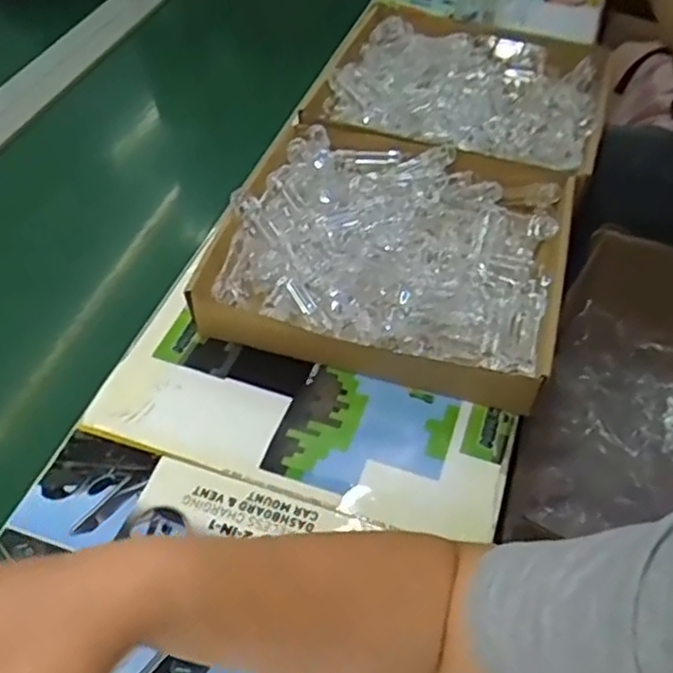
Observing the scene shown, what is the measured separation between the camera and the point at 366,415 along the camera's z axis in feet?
1.821

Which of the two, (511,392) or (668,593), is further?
(511,392)

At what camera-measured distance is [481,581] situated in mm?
348

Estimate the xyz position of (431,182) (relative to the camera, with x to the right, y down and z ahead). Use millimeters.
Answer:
(92, -149, 654)

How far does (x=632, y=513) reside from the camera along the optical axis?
810mm

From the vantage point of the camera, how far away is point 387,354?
542 mm

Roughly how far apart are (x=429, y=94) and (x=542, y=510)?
0.522 m

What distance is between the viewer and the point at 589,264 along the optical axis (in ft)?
2.889

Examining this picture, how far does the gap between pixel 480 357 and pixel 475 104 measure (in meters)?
0.369

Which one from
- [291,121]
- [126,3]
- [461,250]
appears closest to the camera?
[461,250]

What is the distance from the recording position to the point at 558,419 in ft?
2.773

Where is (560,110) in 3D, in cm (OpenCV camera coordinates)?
(25.9, -26.1, 77.8)

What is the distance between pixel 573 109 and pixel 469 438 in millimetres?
441

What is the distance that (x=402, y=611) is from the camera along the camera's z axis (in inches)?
13.79

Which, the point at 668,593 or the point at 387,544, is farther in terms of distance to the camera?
the point at 387,544

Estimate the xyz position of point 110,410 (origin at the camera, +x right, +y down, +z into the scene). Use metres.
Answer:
(-0.187, 0.061, 0.557)

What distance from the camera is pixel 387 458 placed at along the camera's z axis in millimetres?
528

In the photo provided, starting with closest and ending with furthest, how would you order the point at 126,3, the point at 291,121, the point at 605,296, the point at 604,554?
the point at 604,554 → the point at 291,121 → the point at 605,296 → the point at 126,3

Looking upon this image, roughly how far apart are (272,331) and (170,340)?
0.102 m

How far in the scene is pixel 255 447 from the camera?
0.531 metres

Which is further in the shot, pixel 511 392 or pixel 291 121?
pixel 291 121

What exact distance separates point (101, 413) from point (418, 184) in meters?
0.355

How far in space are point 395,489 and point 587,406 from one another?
407 millimetres
